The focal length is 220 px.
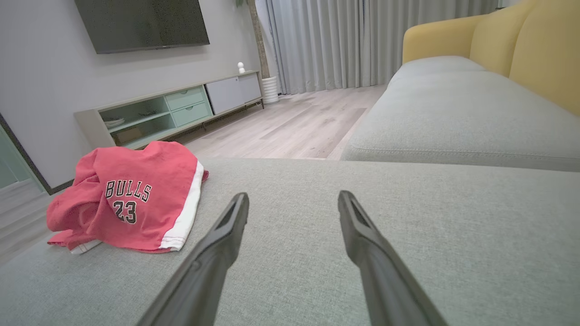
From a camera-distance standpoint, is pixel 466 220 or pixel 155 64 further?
pixel 155 64

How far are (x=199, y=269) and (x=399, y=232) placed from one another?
0.212 m

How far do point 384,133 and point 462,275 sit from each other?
1.503 ft

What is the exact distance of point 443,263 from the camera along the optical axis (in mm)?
189

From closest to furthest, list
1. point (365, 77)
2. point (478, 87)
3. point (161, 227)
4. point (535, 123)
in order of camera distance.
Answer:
point (161, 227), point (535, 123), point (478, 87), point (365, 77)

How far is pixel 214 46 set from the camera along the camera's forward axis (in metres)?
2.641

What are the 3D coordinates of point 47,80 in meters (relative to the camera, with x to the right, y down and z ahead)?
(-1.684, -0.702, 1.450)

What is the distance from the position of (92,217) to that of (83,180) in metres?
0.057

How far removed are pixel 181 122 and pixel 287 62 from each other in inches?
92.51

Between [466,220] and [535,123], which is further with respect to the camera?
[535,123]

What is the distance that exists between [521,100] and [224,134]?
2092 millimetres

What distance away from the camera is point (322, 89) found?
3.642 m

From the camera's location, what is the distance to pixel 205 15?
98.17 inches

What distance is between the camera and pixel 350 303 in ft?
0.578

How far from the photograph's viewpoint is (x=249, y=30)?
312.2cm

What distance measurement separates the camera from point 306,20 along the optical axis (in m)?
3.263

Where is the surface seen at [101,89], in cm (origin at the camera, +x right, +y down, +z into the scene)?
(-151.8, -73.6, 173.6)

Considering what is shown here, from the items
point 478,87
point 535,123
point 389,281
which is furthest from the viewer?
point 478,87

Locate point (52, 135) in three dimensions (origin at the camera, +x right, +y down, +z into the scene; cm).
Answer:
(-169.4, -33.1, 151.6)

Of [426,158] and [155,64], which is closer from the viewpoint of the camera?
[426,158]

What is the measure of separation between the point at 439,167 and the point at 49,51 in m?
2.360

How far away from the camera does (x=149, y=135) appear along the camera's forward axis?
196.7 centimetres

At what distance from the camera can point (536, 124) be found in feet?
1.511
